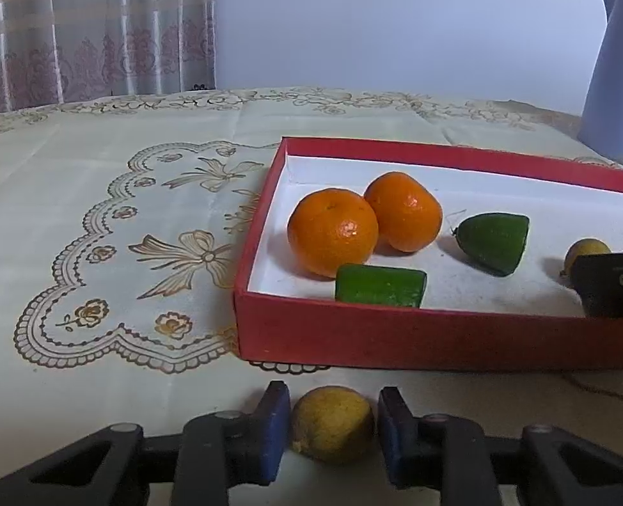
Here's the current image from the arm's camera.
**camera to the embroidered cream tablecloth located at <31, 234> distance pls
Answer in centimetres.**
I'd say 27.4 cm.

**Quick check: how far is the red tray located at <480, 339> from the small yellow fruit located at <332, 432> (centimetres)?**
Just about 7.2 cm.

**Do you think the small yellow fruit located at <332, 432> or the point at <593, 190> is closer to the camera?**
Closer: the small yellow fruit located at <332, 432>

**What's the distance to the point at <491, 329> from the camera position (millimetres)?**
It's 168 mm away.

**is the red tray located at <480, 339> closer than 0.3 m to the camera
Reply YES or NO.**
YES.

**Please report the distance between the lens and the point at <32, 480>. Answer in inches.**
Around 2.7 in.

